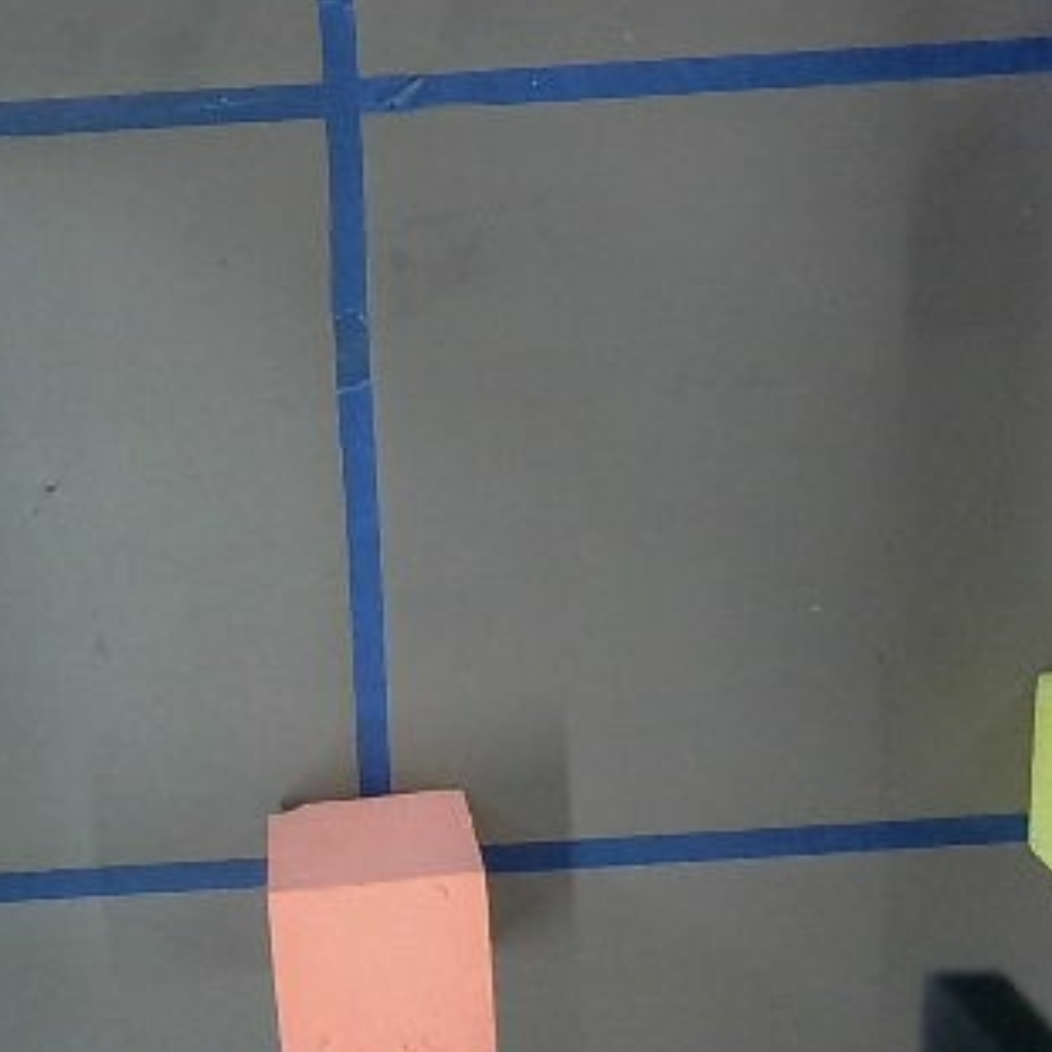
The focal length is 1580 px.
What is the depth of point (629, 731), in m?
0.485
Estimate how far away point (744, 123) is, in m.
0.446
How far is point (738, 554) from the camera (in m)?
0.473
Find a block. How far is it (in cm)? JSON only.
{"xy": [381, 890], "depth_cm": 43.1}
